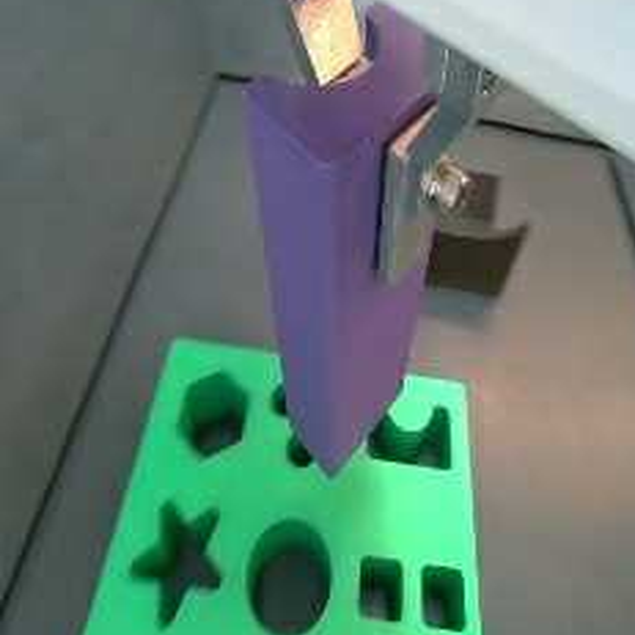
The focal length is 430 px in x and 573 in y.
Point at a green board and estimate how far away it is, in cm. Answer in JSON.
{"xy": [221, 493], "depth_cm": 28.3}
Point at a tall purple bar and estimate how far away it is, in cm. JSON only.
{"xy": [344, 336], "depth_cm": 15.4}
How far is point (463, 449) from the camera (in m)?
0.309
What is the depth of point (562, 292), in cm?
45.1
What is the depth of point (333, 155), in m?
0.107
